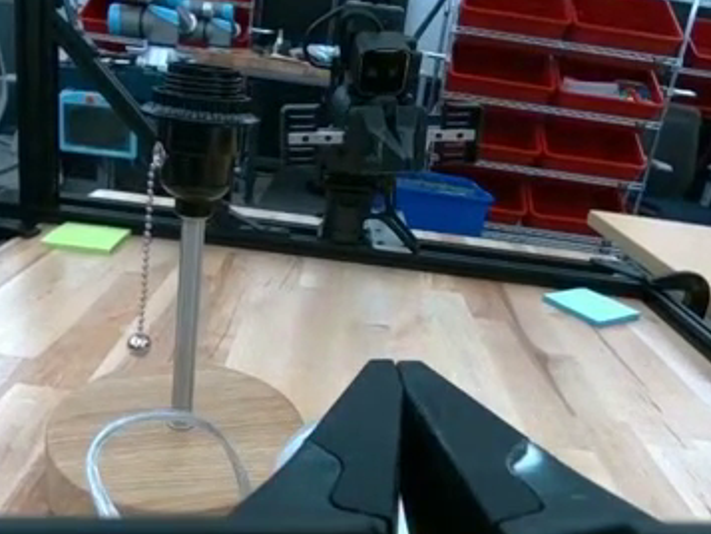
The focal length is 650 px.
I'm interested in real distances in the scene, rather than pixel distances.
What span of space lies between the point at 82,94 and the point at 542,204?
224.8 centimetres

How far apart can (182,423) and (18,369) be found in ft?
0.512

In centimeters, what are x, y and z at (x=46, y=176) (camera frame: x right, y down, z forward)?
(-35.1, -10.3, 71.5)

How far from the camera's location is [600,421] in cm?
48.4

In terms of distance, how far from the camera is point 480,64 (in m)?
3.229

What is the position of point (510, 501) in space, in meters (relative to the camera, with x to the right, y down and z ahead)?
(0.015, 0.022, 0.061)

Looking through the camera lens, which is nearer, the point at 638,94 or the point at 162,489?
the point at 162,489

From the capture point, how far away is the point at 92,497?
29.8 cm

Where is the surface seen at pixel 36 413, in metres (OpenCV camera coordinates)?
(-0.199, 0.091, 0.392)

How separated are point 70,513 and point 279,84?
2477 mm

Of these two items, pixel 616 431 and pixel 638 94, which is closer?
pixel 616 431

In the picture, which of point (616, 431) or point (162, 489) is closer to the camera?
point (162, 489)

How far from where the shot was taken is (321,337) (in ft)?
1.804

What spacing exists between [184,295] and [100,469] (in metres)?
0.097

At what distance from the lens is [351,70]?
1.956 ft

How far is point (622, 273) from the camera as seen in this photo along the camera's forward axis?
0.789 metres

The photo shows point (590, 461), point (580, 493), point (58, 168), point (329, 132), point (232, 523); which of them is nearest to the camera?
point (232, 523)

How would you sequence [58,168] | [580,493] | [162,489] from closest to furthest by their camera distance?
1. [580,493]
2. [162,489]
3. [58,168]

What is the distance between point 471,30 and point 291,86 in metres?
1.043

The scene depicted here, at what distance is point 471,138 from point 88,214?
438 mm

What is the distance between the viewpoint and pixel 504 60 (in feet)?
10.568

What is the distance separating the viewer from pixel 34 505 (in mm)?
321

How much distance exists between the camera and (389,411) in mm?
83
